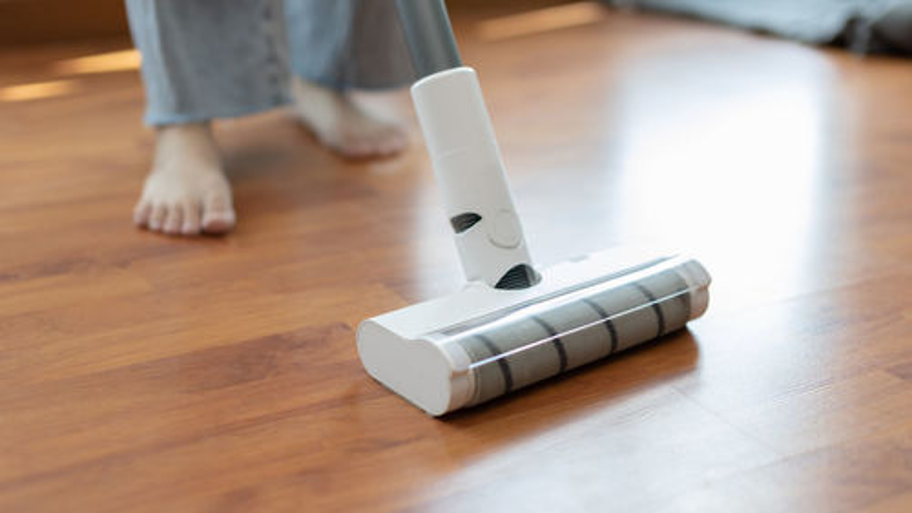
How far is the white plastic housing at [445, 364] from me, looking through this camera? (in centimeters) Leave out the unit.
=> 104.4
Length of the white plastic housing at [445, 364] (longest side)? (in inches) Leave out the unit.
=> 9.1
